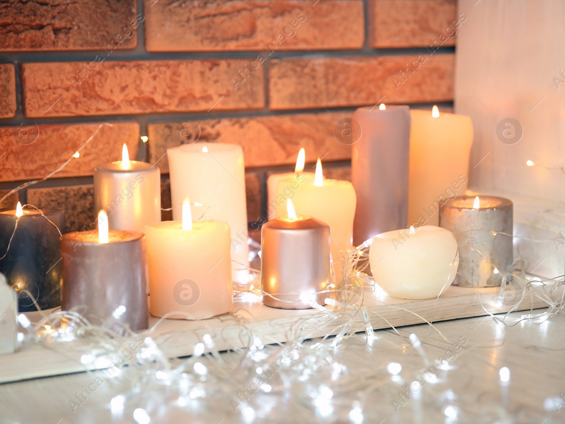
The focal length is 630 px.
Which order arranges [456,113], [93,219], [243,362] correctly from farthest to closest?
[456,113] → [93,219] → [243,362]

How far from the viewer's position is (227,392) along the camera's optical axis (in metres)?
0.60

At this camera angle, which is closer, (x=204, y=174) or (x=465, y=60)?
(x=204, y=174)

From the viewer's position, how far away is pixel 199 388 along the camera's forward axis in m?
0.61

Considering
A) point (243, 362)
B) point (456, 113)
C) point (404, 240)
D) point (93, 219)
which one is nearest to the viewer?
point (243, 362)

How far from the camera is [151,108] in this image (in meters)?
0.99

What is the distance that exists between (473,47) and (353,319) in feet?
2.06

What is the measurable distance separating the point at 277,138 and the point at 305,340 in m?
0.44

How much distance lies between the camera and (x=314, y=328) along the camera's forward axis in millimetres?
738

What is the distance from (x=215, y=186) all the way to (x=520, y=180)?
1.71 feet

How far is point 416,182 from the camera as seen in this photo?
1010mm

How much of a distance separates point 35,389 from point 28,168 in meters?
0.42

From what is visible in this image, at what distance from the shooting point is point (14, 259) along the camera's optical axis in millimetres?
757

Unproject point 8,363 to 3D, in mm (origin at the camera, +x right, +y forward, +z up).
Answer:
(-282, 636, -156)

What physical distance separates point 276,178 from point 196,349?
1.13 feet

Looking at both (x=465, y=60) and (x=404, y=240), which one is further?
(x=465, y=60)

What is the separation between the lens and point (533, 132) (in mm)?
1010

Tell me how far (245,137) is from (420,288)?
42 cm

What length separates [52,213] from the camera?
31.0 inches

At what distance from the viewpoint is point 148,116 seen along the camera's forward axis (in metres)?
1.00

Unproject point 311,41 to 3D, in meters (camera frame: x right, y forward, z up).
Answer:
(0.05, 1.08, 0.29)

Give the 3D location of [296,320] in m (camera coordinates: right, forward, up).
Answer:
(0.02, 0.74, -0.13)

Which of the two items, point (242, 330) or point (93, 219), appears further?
point (93, 219)
